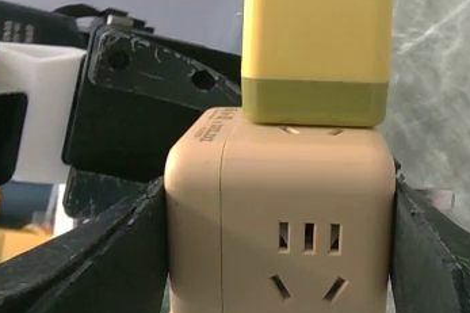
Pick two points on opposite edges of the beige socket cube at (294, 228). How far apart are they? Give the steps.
Real size ≈ 5.4 cm
Endpoints: (168, 222), (390, 234)
Size in pixels = √((390 - 168)² + (234 - 222)²) = 222 px
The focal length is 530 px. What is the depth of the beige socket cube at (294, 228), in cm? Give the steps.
Depth = focal length × real size / size in pixels = 530 × 5.4 / 222 = 12.9 cm
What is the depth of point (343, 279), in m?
0.130
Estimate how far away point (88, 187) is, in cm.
21.2
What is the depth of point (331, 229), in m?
0.128
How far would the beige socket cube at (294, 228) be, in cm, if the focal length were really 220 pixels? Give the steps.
Depth = focal length × real size / size in pixels = 220 × 5.4 / 222 = 5.4 cm
